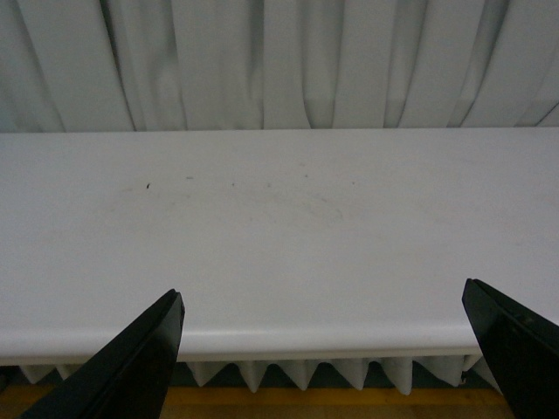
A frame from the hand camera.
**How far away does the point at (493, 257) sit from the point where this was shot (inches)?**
It's about 15.7 inches away.

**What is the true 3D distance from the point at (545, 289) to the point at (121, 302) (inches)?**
~17.1 inches

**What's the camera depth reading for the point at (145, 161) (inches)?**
Its depth is about 22.9 inches.

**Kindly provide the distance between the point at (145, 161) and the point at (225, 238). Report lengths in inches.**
Around 9.9 inches.

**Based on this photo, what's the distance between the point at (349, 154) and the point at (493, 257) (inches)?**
Estimated: 11.3 inches.

